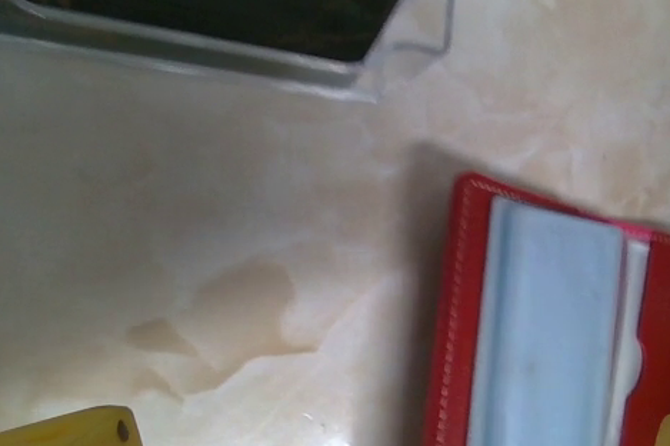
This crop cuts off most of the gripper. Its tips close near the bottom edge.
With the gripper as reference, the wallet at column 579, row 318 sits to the right.
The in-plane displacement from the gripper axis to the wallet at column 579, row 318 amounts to 57 mm right and 29 mm down.
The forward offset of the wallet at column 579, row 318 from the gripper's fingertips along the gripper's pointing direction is 78 mm.
